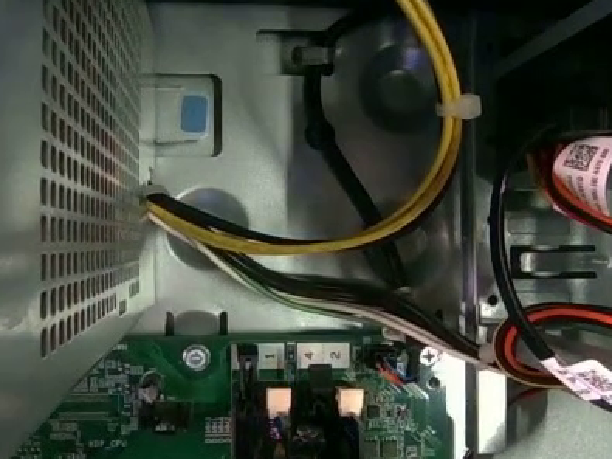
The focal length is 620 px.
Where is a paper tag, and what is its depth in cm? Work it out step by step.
Position in the image: (583, 165)
Edge pixels: (553, 166), (608, 174)
Span in pixels = √((608 − 553)² + (174 − 166)²) = 56 px
Physical span ≈ 1.2 cm
Depth = focal length × physical span / span in pixels = 620 × 1.2 / 56 = 13.3 cm
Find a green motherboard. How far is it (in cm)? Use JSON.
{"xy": [143, 431], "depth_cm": 18.8}
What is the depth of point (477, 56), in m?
0.202
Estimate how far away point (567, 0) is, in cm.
19.1
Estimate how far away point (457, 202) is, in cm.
20.5
